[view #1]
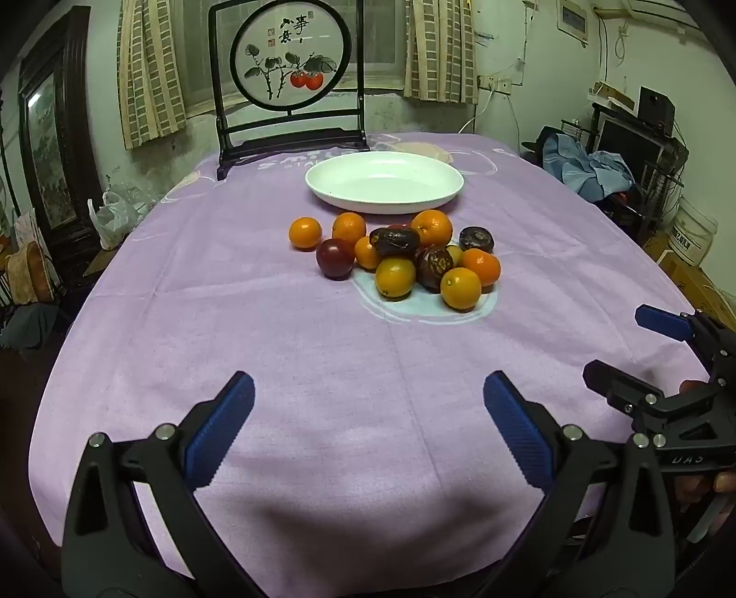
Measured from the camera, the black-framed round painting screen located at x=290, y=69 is 47.7 centimeters away.
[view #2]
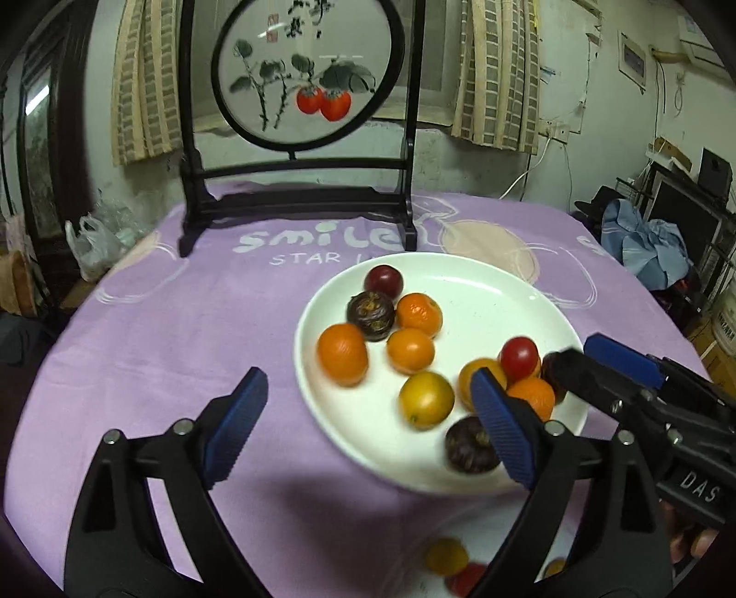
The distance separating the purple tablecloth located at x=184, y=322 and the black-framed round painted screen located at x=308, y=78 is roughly 33.9 centimeters.
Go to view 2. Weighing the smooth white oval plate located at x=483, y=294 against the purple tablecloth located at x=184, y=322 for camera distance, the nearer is the purple tablecloth.
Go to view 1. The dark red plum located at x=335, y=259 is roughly 3.8 centimeters across.
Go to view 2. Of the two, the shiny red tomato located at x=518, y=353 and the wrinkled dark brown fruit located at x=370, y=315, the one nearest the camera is the shiny red tomato.
